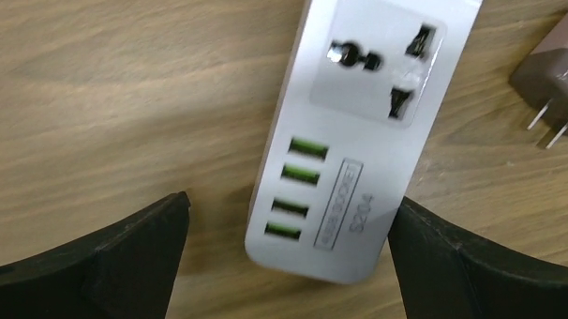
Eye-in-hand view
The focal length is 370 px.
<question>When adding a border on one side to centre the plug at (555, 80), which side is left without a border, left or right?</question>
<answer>left</answer>
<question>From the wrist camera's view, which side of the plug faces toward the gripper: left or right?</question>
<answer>left</answer>
